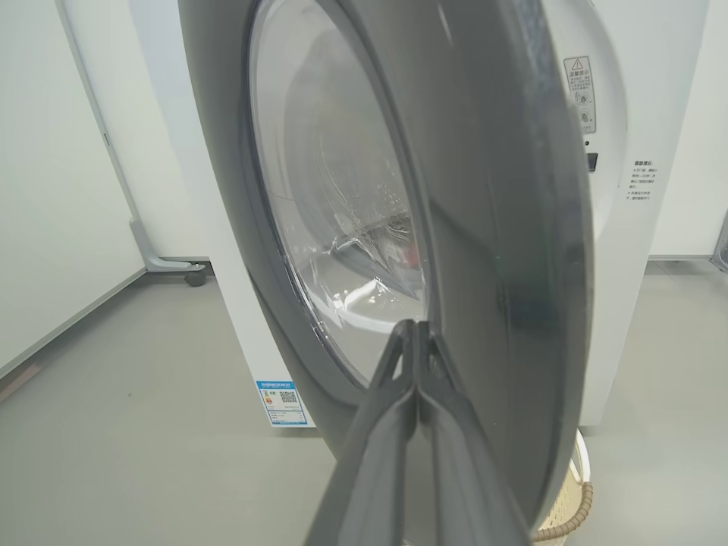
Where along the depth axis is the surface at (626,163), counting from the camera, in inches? 14.2 in
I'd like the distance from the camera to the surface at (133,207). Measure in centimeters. 115.6 cm
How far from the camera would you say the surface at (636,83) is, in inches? 12.8 in
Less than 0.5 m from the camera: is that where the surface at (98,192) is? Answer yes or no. no
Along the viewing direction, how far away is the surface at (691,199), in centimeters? 85.5 cm
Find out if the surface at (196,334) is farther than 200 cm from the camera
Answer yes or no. no
